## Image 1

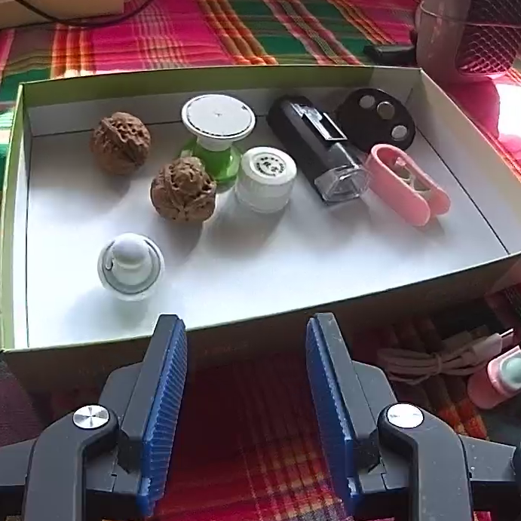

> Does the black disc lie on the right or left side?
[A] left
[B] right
B
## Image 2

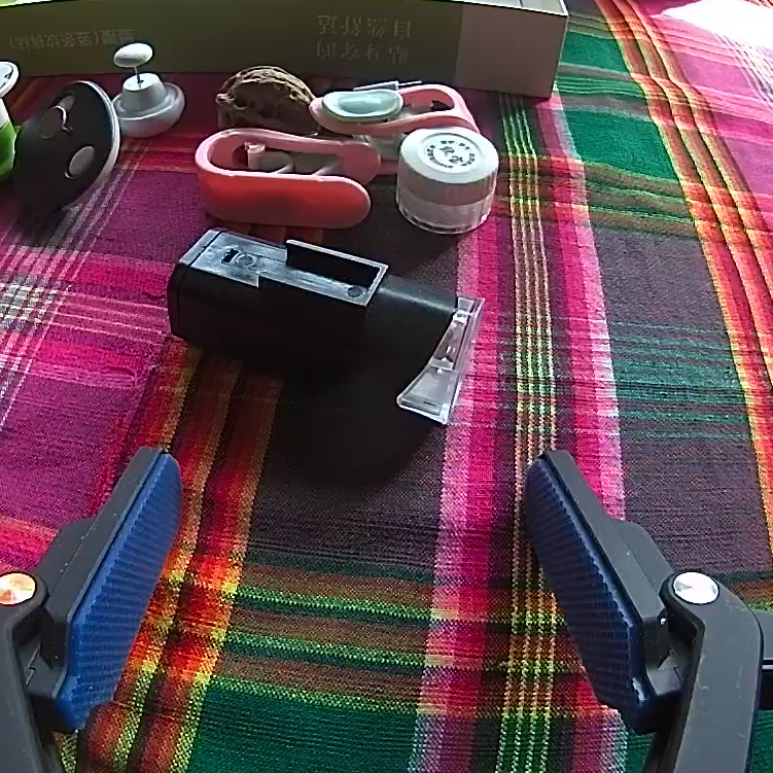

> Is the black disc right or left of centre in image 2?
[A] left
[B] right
A
